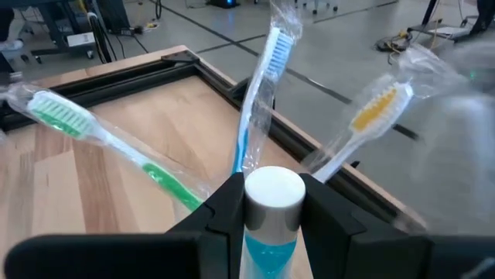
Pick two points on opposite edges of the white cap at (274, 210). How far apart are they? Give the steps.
Physical size ≈ 2.9 cm
Edges: (274, 167), (274, 244)
Apparent size = 244 - 167 = 77 px
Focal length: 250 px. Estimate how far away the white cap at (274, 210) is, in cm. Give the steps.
Depth = focal length × physical size / apparent size = 250 × 2.9 / 77 = 9.4 cm
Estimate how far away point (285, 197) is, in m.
0.090
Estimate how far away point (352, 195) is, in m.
0.246
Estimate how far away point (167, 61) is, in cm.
49.6
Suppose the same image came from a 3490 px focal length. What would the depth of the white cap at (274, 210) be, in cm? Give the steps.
Depth = focal length × physical size / apparent size = 3490 × 2.9 / 77 = 131.4 cm
